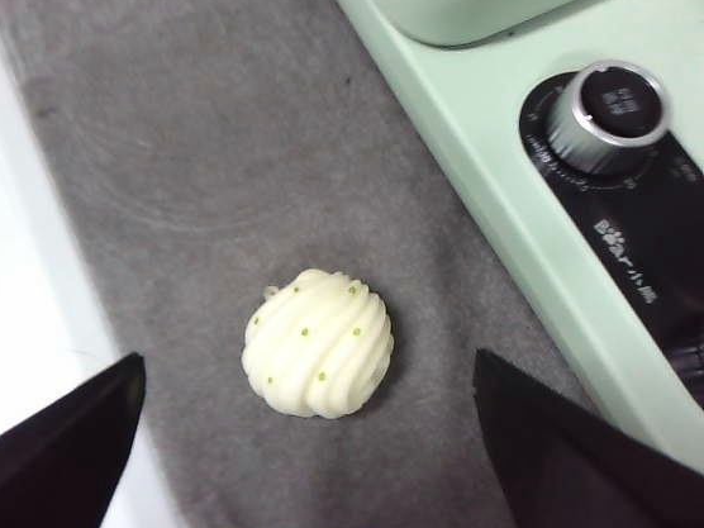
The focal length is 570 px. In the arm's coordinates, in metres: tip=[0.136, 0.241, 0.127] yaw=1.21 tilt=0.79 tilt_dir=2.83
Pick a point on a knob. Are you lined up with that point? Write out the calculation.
Knob: pixel (607, 120)
Spot straight below the gripper: (319, 415)
Offset right in the image ≈ 0.091 m
Offset up in the image ≈ 0.084 m
Image right, in the arm's axes = (cos(yaw), sin(yaw)) = (cos(1.21), sin(1.21)) = (0.353, 0.936)
Image up, in the arm's axes = (-sin(yaw), cos(yaw)) = (-0.936, 0.353)
Move = offset right × image right + offset up × image up = 0.091 × (0.353, 0.936) + 0.084 × (-0.936, 0.353) = (-0.047, 0.115) m
New position = tip + move = (0.136, 0.241) + (-0.047, 0.115) = (0.089, 0.356) m
Distance to move = √((-0.047)² + 0.115²) = 0.124 m
Lined up (within 0.02 m)? 0.124 ≥ 0.02, so no
